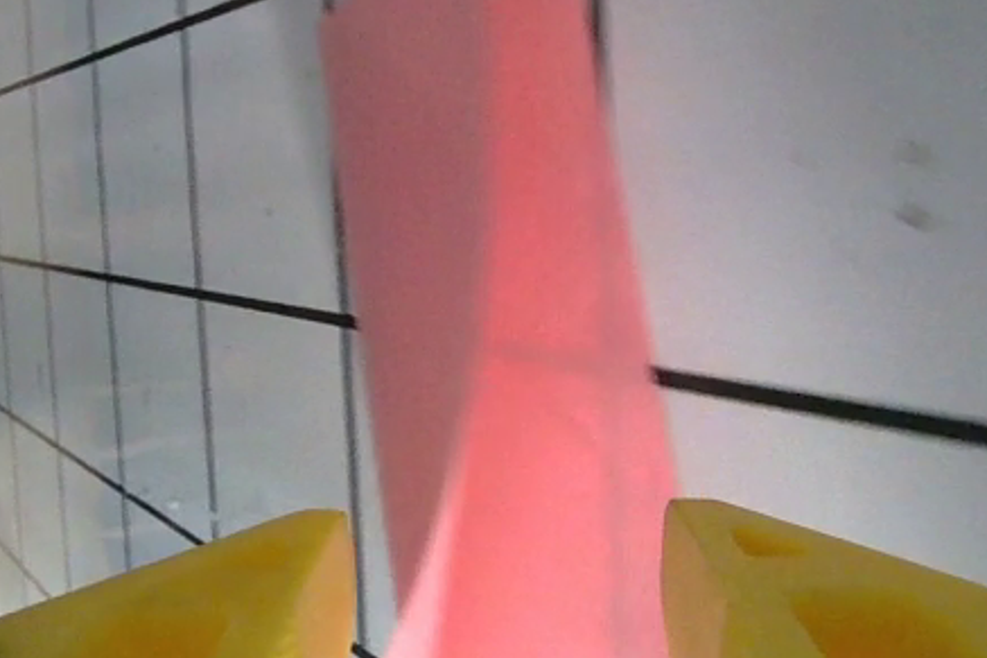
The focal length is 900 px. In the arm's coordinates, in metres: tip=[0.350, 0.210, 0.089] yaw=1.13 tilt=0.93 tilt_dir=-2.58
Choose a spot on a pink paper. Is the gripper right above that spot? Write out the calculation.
Pink paper: pixel (525, 466)
Spot straight below the gripper: (862, 424)
Offset right in the image ≈ -0.081 m
Offset up in the image ≈ -0.024 m
Image right, in the arm's axes = (cos(yaw), sin(yaw)) = (cos(1.13), sin(1.13)) = (0.427, 0.904)
Image up, in the arm's axes = (-sin(yaw), cos(yaw)) = (-0.904, 0.427)
Move = offset right · image right + offset up · image up = -0.081 · (0.427, 0.904) + (-0.024) · (-0.904, 0.427) = (-0.013, -0.083) m
Target = tip + move = (0.350, 0.210) + (-0.013, -0.083) = (0.337, 0.127) m
Distance to move = √((-0.013)² + (-0.083)²) = 0.084 m
Lined up (within 0.02 m)? 0.084 ≥ 0.02, so no
